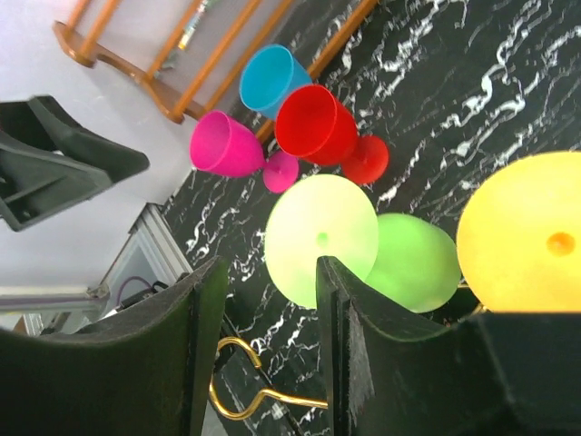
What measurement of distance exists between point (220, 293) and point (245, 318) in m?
0.493

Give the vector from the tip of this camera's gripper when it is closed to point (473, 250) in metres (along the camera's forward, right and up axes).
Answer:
(0.008, 0.089, 0.004)

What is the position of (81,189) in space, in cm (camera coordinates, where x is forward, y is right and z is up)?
(27.5, -16.3, 2.5)

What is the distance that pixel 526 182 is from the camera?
148 millimetres

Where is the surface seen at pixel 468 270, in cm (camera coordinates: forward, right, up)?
(15.6, 7.8, -2.1)

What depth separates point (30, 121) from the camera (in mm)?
314

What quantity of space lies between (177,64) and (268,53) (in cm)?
21.1

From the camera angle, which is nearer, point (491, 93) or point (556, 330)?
point (556, 330)

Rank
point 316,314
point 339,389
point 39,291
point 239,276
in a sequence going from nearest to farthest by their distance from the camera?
point 339,389
point 316,314
point 239,276
point 39,291

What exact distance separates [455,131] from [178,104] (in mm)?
399

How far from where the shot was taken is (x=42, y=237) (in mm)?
721

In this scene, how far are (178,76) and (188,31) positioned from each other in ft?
0.235

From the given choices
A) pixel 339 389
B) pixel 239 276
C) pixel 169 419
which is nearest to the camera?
pixel 169 419

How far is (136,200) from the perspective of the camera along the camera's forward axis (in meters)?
0.794

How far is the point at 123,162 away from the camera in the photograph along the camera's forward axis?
0.326 metres

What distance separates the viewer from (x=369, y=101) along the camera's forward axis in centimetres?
54.1

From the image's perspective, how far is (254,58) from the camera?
459mm

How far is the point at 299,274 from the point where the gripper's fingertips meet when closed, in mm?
57

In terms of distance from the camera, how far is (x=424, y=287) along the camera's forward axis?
0.264 meters

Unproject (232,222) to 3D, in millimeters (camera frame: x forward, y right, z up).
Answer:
(664, -108, -3)

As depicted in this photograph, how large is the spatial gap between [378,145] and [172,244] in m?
0.475

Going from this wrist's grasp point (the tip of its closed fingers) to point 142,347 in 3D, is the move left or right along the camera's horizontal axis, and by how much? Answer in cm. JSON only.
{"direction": "left", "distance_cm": 1.9}

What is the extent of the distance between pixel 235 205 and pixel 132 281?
1.136 ft

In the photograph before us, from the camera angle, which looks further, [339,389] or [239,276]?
[239,276]

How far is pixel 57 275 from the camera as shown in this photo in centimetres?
80.9

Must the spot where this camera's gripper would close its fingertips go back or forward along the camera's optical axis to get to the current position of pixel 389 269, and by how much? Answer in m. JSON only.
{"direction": "forward", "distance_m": 0.096}

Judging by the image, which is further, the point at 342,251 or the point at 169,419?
the point at 342,251
